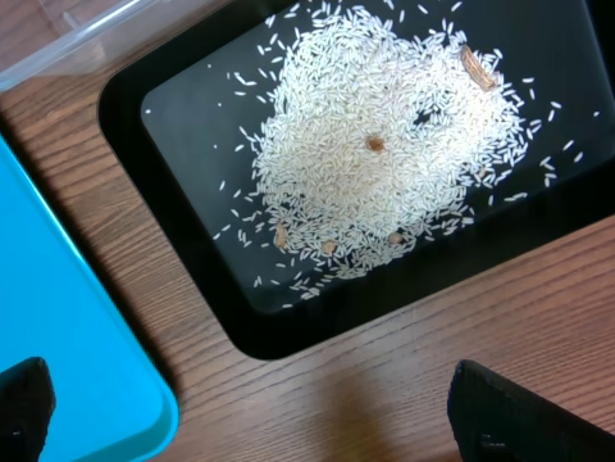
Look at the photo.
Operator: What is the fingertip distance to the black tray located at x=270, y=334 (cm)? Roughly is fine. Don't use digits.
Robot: nineteen centimetres
